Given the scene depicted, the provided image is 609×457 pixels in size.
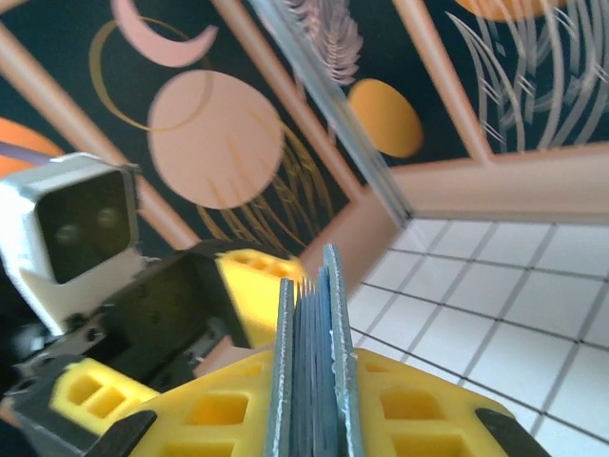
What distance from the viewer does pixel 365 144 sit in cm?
83.3

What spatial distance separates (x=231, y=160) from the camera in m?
0.713

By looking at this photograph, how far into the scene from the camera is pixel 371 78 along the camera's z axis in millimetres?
703

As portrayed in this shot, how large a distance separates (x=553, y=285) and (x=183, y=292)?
520 mm

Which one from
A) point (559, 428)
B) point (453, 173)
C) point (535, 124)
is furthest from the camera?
point (453, 173)

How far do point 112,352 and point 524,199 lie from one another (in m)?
0.689

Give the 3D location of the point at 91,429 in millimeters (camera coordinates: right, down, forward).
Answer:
(-64, 59, 112)

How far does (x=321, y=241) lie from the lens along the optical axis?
824 millimetres

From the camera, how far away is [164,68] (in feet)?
2.099

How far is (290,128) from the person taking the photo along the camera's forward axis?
769 millimetres

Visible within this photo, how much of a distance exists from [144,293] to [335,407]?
5.76 inches

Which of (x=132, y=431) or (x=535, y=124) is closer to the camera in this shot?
(x=132, y=431)

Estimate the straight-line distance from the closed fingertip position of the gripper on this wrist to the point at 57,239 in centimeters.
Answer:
11.4

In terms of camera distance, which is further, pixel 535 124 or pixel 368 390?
pixel 535 124

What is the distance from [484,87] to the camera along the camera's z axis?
56.4cm

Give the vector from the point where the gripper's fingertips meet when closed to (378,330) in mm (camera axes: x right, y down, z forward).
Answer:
(127, 137, 561)

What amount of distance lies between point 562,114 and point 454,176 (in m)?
0.235

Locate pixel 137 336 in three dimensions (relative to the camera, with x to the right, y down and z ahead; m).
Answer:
(-0.080, 0.050, 0.179)

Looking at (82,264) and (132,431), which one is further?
(82,264)

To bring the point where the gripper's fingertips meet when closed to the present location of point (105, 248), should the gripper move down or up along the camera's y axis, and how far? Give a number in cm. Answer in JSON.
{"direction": "up", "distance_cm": 2.7}

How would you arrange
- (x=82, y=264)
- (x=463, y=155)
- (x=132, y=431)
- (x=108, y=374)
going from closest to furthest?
(x=132, y=431)
(x=108, y=374)
(x=82, y=264)
(x=463, y=155)

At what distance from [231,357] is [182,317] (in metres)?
0.567

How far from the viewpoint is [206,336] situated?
223 mm

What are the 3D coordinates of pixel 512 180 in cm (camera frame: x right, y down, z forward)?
(36.2, -9.1, 64.9)

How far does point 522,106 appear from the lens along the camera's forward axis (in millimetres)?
545

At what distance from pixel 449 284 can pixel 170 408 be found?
24.96 inches

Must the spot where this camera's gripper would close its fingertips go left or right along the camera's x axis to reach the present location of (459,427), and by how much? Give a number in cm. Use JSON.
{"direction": "right", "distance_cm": 2.2}
